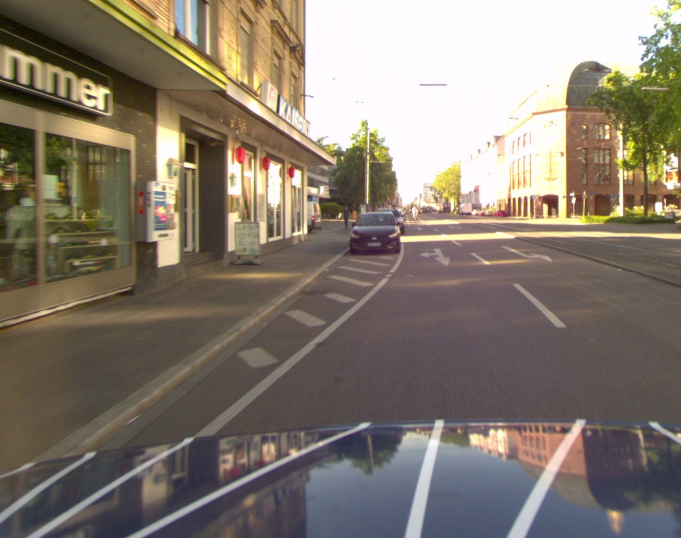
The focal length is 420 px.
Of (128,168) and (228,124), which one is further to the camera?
(228,124)

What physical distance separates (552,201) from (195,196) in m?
65.5

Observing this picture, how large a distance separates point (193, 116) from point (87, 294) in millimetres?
4506

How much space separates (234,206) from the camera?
1223 cm

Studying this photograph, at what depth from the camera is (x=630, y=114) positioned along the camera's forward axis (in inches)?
1263

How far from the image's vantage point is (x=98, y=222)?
26.3 ft

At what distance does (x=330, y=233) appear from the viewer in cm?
2774

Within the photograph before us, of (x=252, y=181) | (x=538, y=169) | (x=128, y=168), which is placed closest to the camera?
(x=128, y=168)

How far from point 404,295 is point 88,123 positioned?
5.57m

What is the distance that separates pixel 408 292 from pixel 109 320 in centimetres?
473

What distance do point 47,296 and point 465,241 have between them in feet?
50.4

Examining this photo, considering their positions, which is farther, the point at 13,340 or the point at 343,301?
the point at 343,301

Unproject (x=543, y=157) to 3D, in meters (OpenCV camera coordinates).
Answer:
(30.32, -16.38, 55.82)

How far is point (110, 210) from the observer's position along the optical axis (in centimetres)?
792

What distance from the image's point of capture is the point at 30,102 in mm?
5717

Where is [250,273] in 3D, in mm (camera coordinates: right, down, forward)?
(-2063, 53, 11344)

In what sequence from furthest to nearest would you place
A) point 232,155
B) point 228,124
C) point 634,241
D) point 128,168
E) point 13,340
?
point 634,241
point 232,155
point 228,124
point 128,168
point 13,340

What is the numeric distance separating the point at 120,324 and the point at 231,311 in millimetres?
1435

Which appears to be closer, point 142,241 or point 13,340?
point 13,340

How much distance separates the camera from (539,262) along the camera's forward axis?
36.0 ft

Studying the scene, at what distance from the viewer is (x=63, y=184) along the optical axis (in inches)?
323

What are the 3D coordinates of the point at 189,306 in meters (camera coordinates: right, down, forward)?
(-2.38, 0.56, 8.02)

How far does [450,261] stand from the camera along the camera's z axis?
41.5 ft
